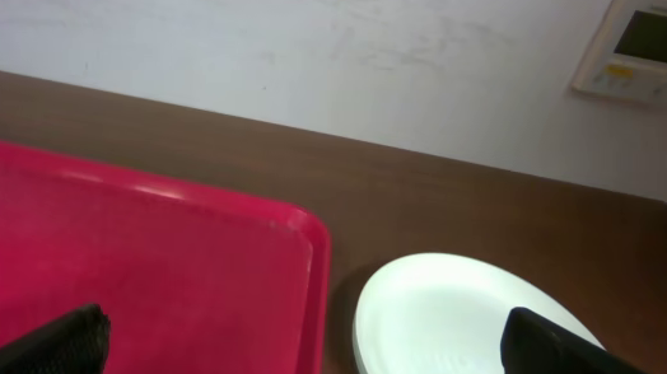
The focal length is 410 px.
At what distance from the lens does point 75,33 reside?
556 millimetres

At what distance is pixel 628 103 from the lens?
607 mm

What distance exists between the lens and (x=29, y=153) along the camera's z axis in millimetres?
393

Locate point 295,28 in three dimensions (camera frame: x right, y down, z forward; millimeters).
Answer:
(-52, -216, 553)

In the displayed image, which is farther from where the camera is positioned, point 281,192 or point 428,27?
point 428,27

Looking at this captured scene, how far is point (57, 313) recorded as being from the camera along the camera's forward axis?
26.4cm

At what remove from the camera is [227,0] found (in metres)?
0.535

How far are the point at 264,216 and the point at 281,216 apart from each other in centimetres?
1.8

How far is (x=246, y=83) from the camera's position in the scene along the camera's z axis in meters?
0.592

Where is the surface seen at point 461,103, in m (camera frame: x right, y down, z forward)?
(0.184, -0.121, 0.608)

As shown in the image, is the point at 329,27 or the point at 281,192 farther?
the point at 329,27

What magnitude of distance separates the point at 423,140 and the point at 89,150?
17.93 inches

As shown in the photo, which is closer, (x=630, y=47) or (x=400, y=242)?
(x=400, y=242)

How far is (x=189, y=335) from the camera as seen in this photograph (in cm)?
27.6

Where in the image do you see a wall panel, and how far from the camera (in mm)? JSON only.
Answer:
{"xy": [651, 47], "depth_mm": 561}

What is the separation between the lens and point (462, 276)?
0.369 meters

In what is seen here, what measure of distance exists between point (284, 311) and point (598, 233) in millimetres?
439

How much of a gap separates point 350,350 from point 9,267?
0.256m
